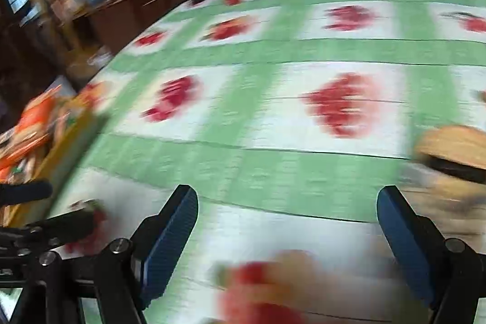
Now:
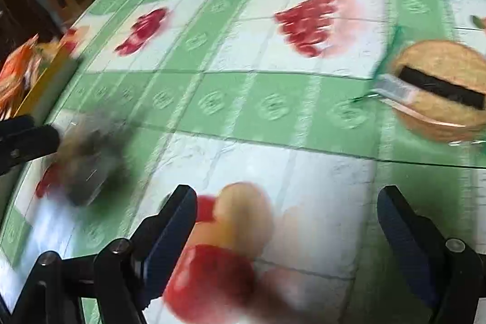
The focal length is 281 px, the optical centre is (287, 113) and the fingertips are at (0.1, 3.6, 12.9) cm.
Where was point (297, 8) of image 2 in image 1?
[325, 89]
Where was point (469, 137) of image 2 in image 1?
[478, 204]
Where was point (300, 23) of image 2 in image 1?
[328, 104]
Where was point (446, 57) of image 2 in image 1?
[459, 138]
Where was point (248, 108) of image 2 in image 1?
[291, 185]
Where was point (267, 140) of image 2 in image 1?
[312, 213]
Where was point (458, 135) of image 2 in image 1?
[469, 203]
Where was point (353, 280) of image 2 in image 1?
[390, 322]
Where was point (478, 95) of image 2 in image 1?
[485, 171]
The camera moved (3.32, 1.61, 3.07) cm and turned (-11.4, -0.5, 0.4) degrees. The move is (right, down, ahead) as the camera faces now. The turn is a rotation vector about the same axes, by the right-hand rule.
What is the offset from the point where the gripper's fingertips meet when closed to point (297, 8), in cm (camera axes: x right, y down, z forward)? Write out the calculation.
Same point in image 1: (325, 89)
Lens distortion: small
Without the rotation = (325, 89) rotated by (11.4, 0.5, -0.4) degrees = (329, 31)
Parallax in x = 329 - 297 = 32 px
Pixels from centre = 329 - 287 = 42 px
Depth = (focal length * move right - pixels from centre * move ahead) / parallax = (281 * 3.32 - 42 * 3.07) / 32 = (932.92 - 128.94) / 32 = 803.98 / 32 = 25.1 cm
Right of the camera ≈ 1.0 cm
Down from the camera ≈ -9.9 cm
From the fingertips = (right, down, depth) - fingertips = (1.0, -9.9, 25.1) - (0.1, 3.6, 12.9) = (0.9, -13.5, 12.2) cm
Between the fingers? no
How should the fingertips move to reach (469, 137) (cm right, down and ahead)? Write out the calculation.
Same point in image 1: (478, 204)
Lens distortion: too large to triangulate
Depth by eye ≈ 13.7 cm
Right of the camera ≈ 10.5 cm
Down from the camera ≈ 1.4 cm
From the fingertips = (right, down, depth) - fingertips = (10.5, 1.4, 13.7) - (0.1, 3.6, 12.9) = (10.4, -2.2, 0.8) cm
Between the fingers? no
